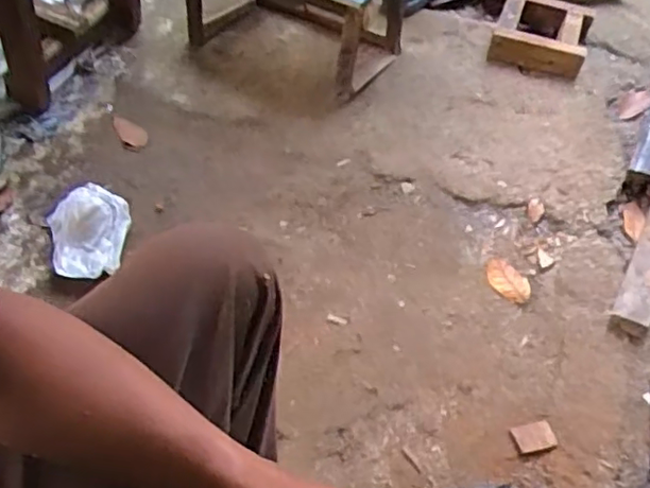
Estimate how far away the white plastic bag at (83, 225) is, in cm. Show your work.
Edges: (89, 182), (89, 279)
Real span ≈ 16.7 cm
Span in the image = 279 − 182 = 97 px
Focal length ≈ 650 px
Distance from the camera = focal length × real span ÷ span in the image = 650 × 16.7 ÷ 97 = 111.9 cm
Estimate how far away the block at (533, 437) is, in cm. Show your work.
Edges: (514, 443), (554, 433)
Real span ≈ 6.0 cm
Span in the image = √((554 − 514)² + (443 − 433)²) = 41 px
Distance from the camera = focal length × real span ÷ span in the image = 650 × 6.0 ÷ 41 = 95.1 cm
